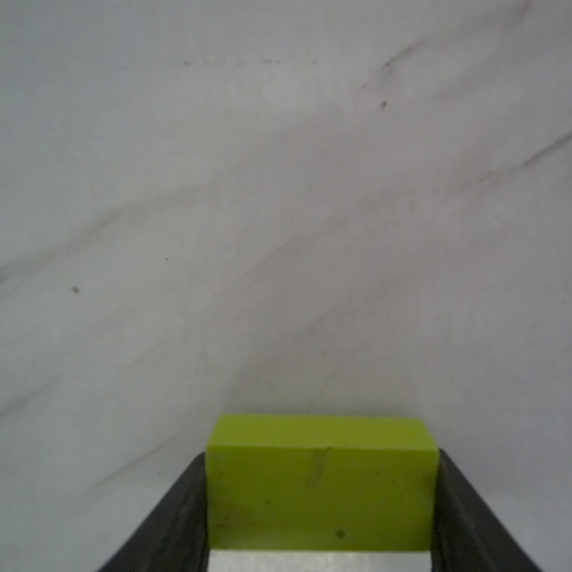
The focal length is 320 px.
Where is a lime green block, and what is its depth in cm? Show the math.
Pixel: (311, 481)
Endpoints: (207, 481), (435, 484)
Size in pixels = sqrt((435 - 207)^2 + (484 - 481)^2) = 228 px
Actual size: about 5.7 cm
Distance from the camera = focal length * actual size / size in pixels = 320 * 5.7 / 228 = 8.0 cm
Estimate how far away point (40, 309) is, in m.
0.099
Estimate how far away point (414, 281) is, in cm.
9.8
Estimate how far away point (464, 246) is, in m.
0.098
